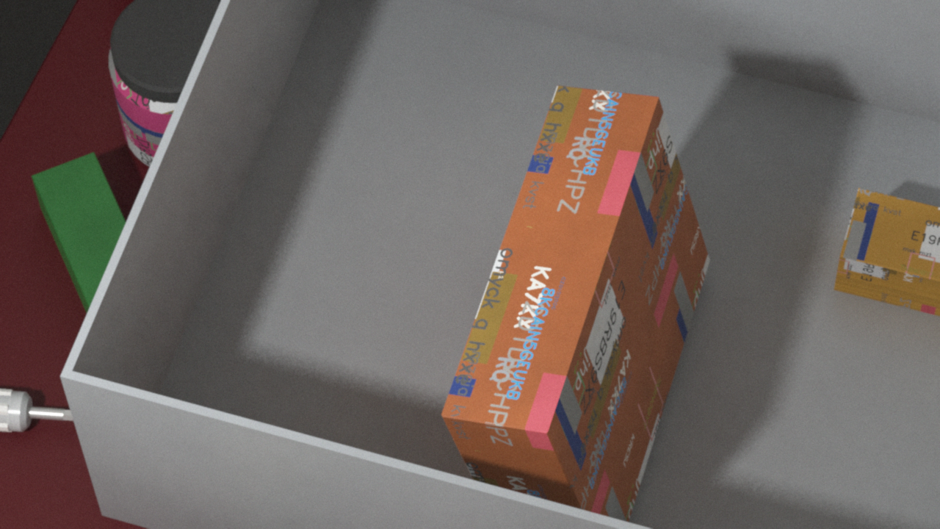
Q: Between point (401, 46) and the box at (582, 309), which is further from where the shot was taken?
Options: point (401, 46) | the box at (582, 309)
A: point (401, 46)
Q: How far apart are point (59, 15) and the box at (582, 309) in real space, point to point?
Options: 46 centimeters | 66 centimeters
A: 66 centimeters
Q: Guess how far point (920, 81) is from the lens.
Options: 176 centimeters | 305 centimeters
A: 176 centimeters
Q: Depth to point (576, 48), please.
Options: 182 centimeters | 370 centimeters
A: 182 centimeters
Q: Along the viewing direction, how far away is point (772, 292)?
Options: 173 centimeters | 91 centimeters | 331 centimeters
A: 173 centimeters
